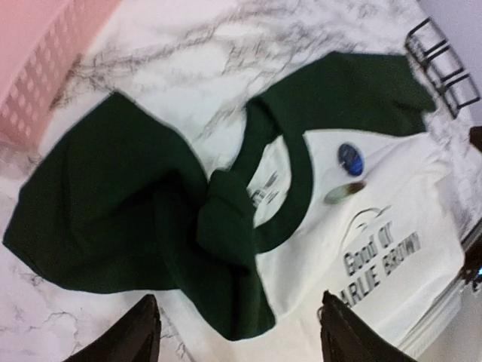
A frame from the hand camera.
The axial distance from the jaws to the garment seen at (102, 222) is 9.1 cm.
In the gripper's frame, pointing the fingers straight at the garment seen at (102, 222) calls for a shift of 11.1 cm to the left and 2.5 cm down.
